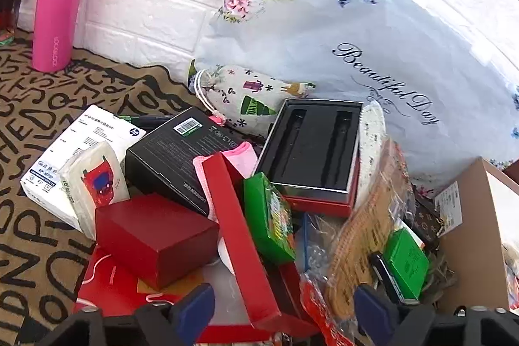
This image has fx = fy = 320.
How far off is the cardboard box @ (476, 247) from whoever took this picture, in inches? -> 13.5 in
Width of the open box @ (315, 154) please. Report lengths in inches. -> 3.8 in
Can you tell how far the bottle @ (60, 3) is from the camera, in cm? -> 24.5 cm
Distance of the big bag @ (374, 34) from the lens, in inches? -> 11.8 in
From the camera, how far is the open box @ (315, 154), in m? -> 0.311 m
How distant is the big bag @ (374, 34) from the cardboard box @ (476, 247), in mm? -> 284 mm
